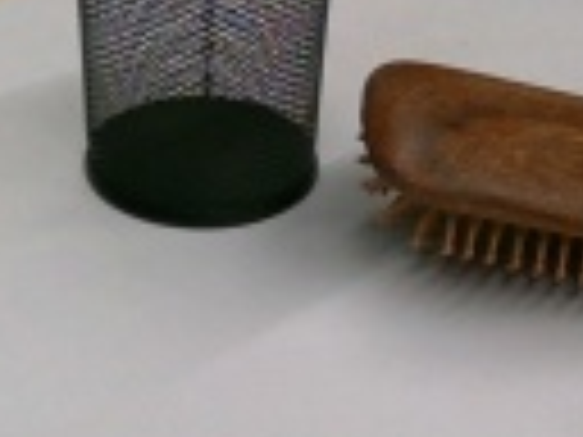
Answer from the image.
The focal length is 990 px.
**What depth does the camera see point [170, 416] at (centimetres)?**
26.1

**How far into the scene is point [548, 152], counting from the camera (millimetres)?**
295

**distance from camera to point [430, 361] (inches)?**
11.2

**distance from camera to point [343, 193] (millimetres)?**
356

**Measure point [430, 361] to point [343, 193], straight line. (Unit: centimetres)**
9.1

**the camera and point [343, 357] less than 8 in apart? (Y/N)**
N

